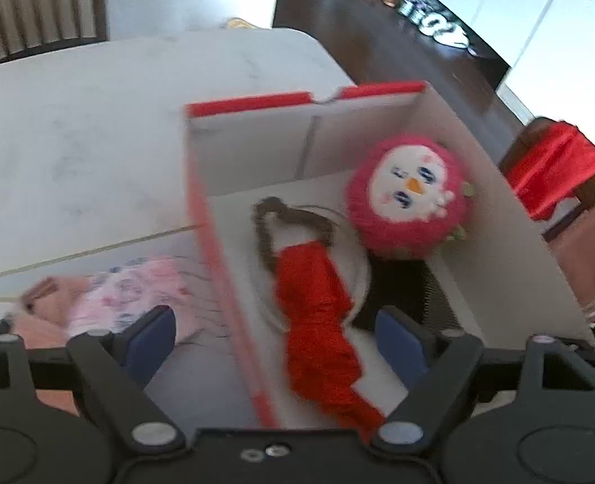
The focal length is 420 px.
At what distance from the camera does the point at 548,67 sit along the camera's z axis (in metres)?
1.49

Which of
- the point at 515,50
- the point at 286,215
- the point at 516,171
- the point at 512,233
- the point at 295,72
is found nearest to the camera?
the point at 512,233

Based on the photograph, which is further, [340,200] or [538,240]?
[340,200]

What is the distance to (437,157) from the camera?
296 mm

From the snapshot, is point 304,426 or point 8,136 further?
point 8,136

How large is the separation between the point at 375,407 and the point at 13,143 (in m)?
0.41

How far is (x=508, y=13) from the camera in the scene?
61.84 inches

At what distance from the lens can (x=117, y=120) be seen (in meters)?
0.38

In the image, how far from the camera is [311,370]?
25.4cm

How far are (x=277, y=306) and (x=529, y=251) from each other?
190 mm

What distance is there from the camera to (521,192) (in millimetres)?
550

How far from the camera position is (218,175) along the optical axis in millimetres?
325

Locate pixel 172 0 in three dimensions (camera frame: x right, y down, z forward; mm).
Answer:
(-364, -703, 1037)

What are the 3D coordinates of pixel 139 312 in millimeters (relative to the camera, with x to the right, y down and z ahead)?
(-108, 49, 270)

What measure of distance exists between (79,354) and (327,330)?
194mm

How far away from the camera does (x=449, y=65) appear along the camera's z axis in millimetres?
1890

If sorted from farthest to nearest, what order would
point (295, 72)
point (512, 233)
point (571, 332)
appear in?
point (295, 72)
point (512, 233)
point (571, 332)

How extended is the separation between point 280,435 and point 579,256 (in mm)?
595

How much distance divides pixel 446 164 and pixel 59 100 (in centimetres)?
38.5

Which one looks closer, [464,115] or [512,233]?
[512,233]

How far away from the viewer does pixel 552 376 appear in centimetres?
8.1

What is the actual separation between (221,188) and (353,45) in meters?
1.74

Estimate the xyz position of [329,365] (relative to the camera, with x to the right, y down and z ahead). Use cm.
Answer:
(2.0, 7.7, 25.1)
